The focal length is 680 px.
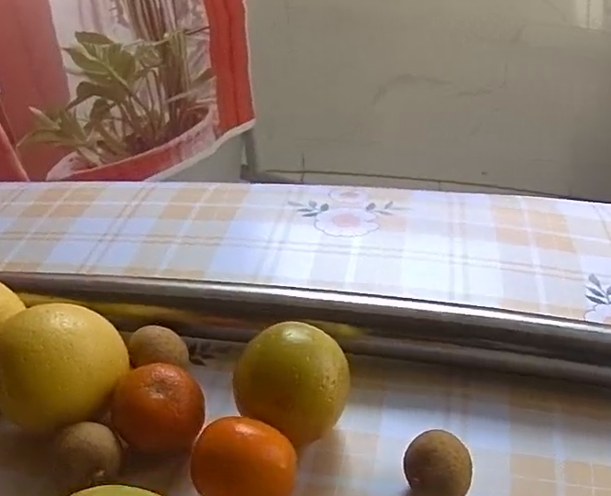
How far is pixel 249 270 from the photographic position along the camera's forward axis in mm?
376

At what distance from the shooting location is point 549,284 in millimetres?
359

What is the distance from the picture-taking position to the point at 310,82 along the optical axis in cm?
137.1

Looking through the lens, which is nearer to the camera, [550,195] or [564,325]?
[564,325]

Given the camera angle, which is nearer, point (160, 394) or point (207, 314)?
point (160, 394)

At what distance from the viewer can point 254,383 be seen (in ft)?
0.83

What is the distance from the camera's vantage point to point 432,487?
0.23 metres

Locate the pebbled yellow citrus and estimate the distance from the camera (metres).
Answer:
(57,368), 0.249 metres

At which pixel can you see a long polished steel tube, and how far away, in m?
(240,313), 0.306 m

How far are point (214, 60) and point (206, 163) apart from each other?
0.19m

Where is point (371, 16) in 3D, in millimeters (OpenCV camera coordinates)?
(146, -452, 1288)

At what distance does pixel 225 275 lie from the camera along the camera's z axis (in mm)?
372

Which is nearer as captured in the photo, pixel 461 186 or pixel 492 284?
pixel 492 284

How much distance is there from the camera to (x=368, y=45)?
51.87 inches

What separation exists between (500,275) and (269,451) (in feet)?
0.62

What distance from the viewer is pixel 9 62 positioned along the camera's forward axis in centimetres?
86.5

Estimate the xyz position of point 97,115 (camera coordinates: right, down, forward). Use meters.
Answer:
(-0.306, -0.212, 1.012)

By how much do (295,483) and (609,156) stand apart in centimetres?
131.6

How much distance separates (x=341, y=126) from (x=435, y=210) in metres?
1.01
